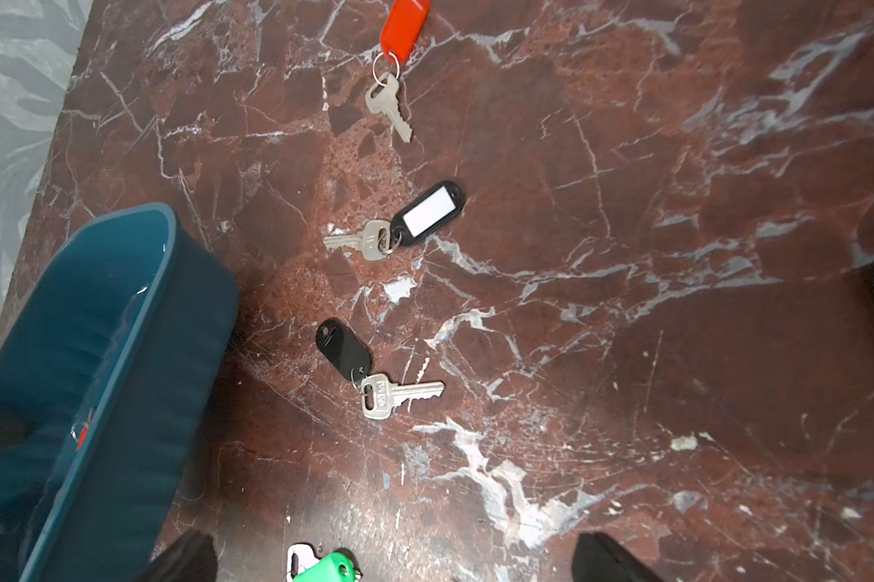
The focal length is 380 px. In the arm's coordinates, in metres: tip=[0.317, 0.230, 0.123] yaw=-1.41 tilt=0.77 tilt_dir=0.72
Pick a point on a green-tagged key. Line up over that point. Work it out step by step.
Green-tagged key: pixel (324, 579)
Where the gripper would land: (496, 471)
Error right in the image ≈ -0.103 m
Error up in the image ≈ -0.065 m
Image right, in the arm's axes = (cos(yaw), sin(yaw)) = (cos(-1.41), sin(-1.41)) = (0.160, -0.987)
Image up, in the arm's axes = (-sin(yaw), cos(yaw)) = (0.987, 0.160)
Move = error right · image right + error up · image up = -0.103 · (0.160, -0.987) + (-0.065) · (0.987, 0.160) = (-0.081, 0.091) m
New position = tip + move = (0.317, 0.230) + (-0.081, 0.091) = (0.236, 0.321) m
Distance to move = √((-0.081)² + 0.091²) = 0.122 m
Lined up already (within 0.02 m)? 0.122 ≥ 0.02, so no
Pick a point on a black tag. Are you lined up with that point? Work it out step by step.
Black tag: pixel (437, 207)
Where the gripper would land: (496, 471)
Error right in the image ≈ -0.028 m
Error up in the image ≈ 0.139 m
Image right, in the arm's axes = (cos(yaw), sin(yaw)) = (cos(-1.41), sin(-1.41)) = (0.160, -0.987)
Image up, in the arm's axes = (-sin(yaw), cos(yaw)) = (0.987, 0.160)
Move = error right · image right + error up · image up = -0.028 · (0.160, -0.987) + 0.139 · (0.987, 0.160) = (0.133, 0.050) m
New position = tip + move = (0.317, 0.230) + (0.133, 0.050) = (0.450, 0.280) m
Distance to move = √(0.133² + 0.050²) = 0.142 m
Lined up (within 0.02 m)? 0.142 ≥ 0.02, so no
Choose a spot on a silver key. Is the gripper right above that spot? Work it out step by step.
Silver key: pixel (380, 394)
Where the gripper would land: (496, 471)
Error right in the image ≈ -0.067 m
Error up in the image ≈ 0.036 m
Image right, in the arm's axes = (cos(yaw), sin(yaw)) = (cos(-1.41), sin(-1.41)) = (0.160, -0.987)
Image up, in the arm's axes = (-sin(yaw), cos(yaw)) = (0.987, 0.160)
Move = error right · image right + error up · image up = -0.067 · (0.160, -0.987) + 0.036 · (0.987, 0.160) = (0.025, 0.072) m
New position = tip + move = (0.317, 0.230) + (0.025, 0.072) = (0.342, 0.302) m
Distance to move = √(0.025² + 0.072²) = 0.076 m
Lined up (within 0.02 m)? 0.076 ≥ 0.02, so no
